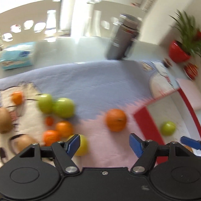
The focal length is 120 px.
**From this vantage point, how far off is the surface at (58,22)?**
0.441 metres

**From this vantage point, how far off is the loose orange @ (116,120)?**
0.260 metres

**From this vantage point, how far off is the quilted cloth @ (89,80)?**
0.341 metres

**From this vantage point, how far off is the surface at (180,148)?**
0.072 metres

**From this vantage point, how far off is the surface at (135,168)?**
0.057 metres

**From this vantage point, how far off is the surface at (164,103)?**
0.381 metres

